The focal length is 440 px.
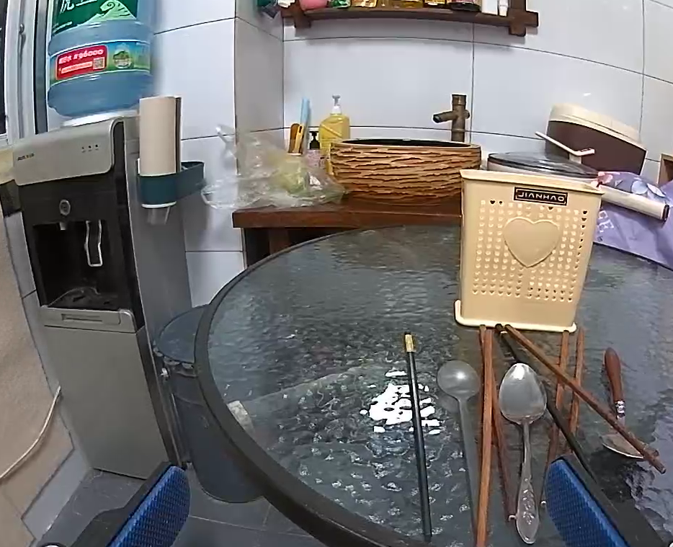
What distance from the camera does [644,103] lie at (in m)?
1.148

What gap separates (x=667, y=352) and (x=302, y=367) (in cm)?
38.7

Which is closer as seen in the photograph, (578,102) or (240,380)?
(240,380)

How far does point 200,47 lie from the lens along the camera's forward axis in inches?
37.50

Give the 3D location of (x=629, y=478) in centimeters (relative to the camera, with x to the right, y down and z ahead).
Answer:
(19.6, 13.2, 22.4)

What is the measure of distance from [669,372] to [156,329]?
1.008 metres

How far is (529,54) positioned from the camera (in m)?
1.183

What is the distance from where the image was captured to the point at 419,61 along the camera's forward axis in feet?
4.123

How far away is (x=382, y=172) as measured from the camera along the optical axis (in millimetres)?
981

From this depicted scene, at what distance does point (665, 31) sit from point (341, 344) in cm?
157.0

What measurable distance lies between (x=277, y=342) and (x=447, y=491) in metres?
0.237

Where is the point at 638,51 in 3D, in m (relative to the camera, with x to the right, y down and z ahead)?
(0.974, -0.793, 1.089)

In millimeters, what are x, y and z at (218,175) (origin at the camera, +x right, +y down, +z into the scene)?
(-291, -246, 1052)

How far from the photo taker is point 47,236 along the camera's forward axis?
0.896m

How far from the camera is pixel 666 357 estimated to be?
0.366 meters

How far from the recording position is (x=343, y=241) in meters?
0.755

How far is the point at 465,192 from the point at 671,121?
4.418 feet

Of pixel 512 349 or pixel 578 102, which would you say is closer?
pixel 512 349

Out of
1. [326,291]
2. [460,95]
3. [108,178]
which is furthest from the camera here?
[460,95]

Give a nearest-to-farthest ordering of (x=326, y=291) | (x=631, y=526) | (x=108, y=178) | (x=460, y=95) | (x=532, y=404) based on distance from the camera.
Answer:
(x=631, y=526) → (x=532, y=404) → (x=326, y=291) → (x=108, y=178) → (x=460, y=95)

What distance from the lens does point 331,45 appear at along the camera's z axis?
1281mm

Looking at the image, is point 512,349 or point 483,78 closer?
point 512,349

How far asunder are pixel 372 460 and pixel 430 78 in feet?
4.172
